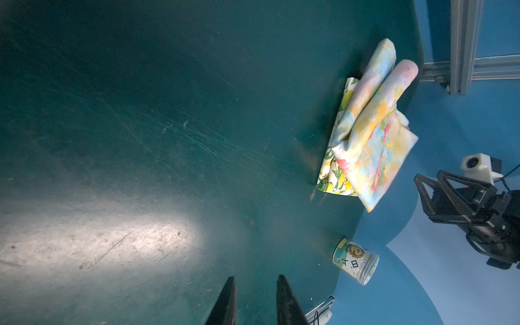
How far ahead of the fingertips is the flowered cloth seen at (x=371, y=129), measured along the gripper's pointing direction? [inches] 8.3 in.
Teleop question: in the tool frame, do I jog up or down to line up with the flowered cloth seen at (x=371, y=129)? Up.
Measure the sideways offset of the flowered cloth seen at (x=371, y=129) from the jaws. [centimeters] Right by 17.5 cm.
